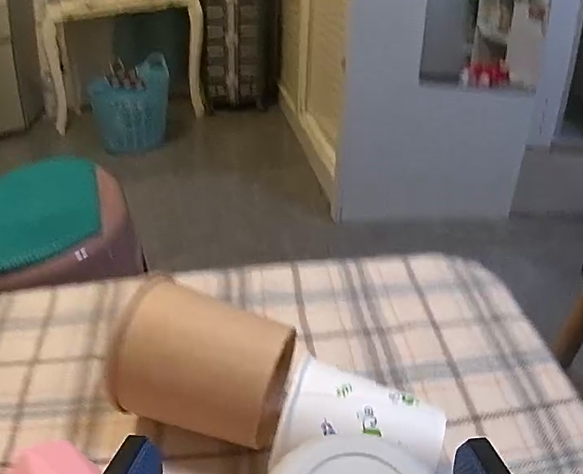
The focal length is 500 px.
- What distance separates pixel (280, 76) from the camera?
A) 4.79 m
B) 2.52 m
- B
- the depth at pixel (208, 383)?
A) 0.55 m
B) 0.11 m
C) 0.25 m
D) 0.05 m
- C
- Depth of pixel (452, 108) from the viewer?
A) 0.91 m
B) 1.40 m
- B
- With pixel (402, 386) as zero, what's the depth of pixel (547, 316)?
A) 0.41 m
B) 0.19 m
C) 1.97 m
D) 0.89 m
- D
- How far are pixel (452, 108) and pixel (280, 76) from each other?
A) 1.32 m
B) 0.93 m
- A
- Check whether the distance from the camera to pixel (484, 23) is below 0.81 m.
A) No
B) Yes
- A
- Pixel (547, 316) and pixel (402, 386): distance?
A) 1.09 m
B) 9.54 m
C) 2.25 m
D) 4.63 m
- A
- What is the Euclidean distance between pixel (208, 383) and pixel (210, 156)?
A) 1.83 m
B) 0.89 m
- A
